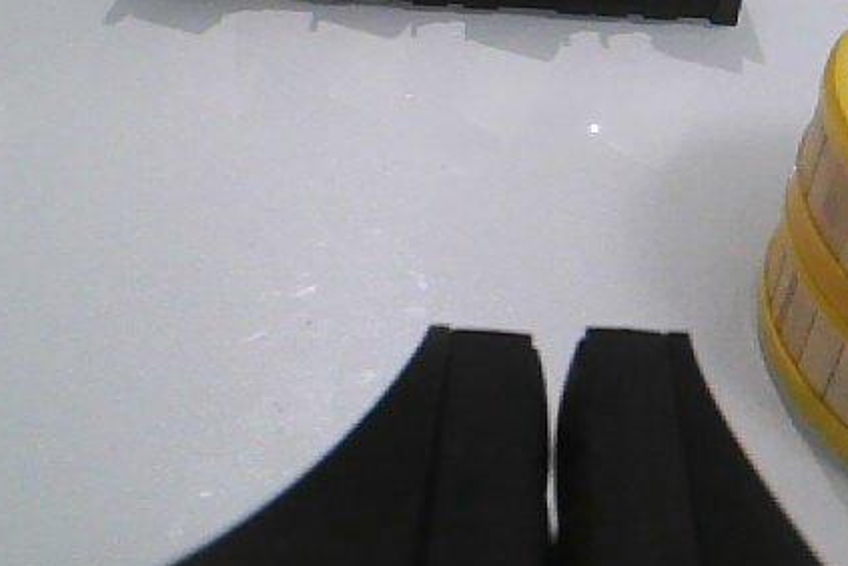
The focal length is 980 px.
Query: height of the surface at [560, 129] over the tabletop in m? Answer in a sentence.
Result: The surface at [560, 129] is 0.000 m above the tabletop.
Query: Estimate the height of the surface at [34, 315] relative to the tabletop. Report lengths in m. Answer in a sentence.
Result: Relative to the tabletop, the height of the surface at [34, 315] is 0.000 m.
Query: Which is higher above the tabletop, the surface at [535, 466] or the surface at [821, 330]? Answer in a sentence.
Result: Of the surface at [535, 466] and the surface at [821, 330], the surface at [535, 466] is higher.
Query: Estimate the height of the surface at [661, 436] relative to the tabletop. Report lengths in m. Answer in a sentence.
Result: The surface at [661, 436] is 0.253 m above the tabletop.
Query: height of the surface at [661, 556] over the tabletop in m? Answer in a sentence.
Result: Relative to the tabletop, the height of the surface at [661, 556] is 0.259 m.
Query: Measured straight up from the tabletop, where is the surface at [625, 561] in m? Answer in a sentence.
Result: Measured up from the tabletop, the surface at [625, 561] is at 0.259 m.
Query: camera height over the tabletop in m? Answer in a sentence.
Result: The camera is 0.330 m above the tabletop.
